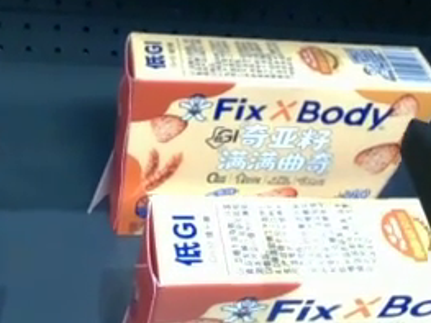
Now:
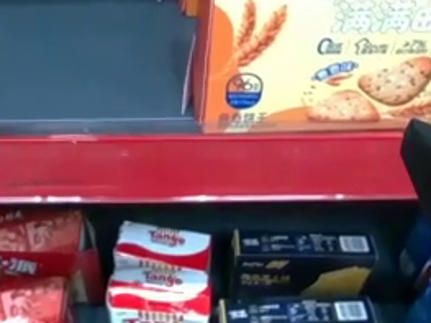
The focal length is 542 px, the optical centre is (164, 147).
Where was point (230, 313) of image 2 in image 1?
out of view
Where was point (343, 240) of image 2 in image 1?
out of view
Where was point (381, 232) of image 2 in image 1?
out of view
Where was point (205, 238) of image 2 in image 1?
out of view
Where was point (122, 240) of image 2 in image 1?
out of view
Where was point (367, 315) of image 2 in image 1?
out of view
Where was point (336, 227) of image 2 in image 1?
out of view
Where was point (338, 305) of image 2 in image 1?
out of view
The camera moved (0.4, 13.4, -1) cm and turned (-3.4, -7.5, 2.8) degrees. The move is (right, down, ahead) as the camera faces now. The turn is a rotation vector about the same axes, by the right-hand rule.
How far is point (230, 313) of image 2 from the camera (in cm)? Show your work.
In image 1: out of view, so can't triangulate
Estimated depth ~ 60.7 cm
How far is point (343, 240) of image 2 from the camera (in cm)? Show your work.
In image 1: out of view, so can't triangulate
Estimated depth ~ 60.3 cm
